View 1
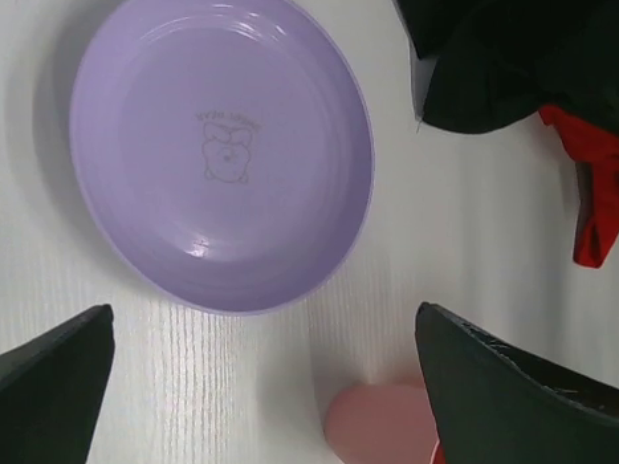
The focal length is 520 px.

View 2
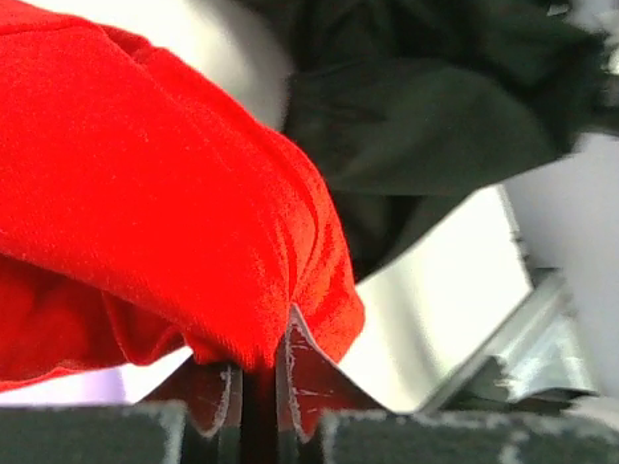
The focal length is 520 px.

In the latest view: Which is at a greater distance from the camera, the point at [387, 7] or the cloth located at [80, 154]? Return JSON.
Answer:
{"answer": "point at [387, 7]"}
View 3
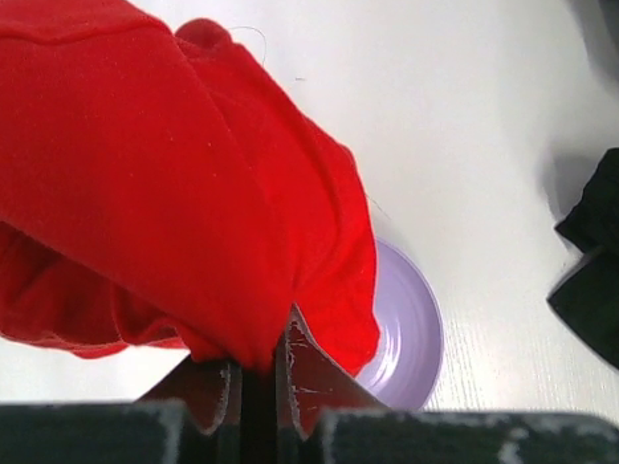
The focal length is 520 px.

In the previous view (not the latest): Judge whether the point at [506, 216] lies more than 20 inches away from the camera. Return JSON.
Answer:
{"answer": true}
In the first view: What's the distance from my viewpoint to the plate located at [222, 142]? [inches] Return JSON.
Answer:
{"answer_in": 12.5}
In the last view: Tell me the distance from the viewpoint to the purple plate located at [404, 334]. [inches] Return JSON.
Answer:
{"answer_in": 18.9}
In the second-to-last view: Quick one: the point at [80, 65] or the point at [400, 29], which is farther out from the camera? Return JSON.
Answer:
{"answer": "point at [400, 29]"}
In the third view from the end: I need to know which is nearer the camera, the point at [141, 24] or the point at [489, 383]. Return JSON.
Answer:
{"answer": "point at [489, 383]"}
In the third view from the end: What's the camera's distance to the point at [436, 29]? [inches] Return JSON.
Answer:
{"answer_in": 16.6}
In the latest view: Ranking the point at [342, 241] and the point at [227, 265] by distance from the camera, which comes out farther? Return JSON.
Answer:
{"answer": "point at [342, 241]"}
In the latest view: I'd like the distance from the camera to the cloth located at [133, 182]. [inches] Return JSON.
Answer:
{"answer_in": 4.1}
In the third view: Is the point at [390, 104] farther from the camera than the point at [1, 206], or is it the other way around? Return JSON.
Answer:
{"answer": "point at [390, 104]"}
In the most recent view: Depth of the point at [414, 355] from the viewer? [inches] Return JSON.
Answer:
{"answer_in": 18.7}
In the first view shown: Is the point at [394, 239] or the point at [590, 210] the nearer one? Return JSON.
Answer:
{"answer": "point at [394, 239]"}
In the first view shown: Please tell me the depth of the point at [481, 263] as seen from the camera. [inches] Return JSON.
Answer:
{"answer_in": 18.4}
